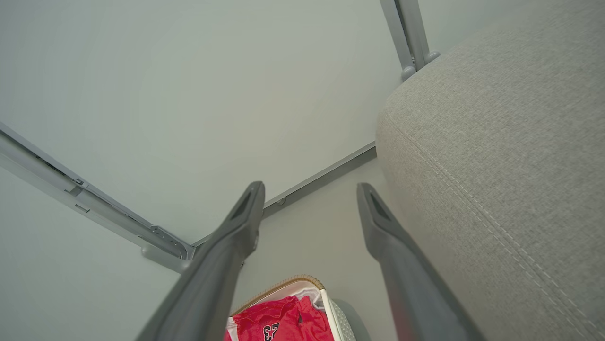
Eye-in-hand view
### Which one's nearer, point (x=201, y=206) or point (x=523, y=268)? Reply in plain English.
That would be point (x=523, y=268).

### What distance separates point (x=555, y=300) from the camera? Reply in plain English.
Close to 0.139m.

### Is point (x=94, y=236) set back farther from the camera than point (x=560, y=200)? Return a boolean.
True

